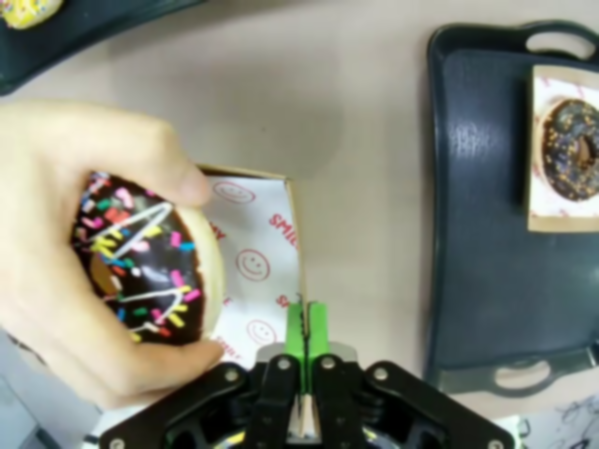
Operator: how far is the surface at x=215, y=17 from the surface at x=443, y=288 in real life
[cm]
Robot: ~34.3 cm
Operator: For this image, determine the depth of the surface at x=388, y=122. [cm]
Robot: ~27.8 cm
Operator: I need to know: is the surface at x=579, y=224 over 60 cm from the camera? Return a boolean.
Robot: False
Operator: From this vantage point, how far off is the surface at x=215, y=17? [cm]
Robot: ~26.1 cm
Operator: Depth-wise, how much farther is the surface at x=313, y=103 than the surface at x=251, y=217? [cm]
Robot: ~14.2 cm
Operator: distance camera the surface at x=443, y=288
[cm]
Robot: ~32.2 cm
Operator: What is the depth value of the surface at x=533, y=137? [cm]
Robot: ~22.3 cm
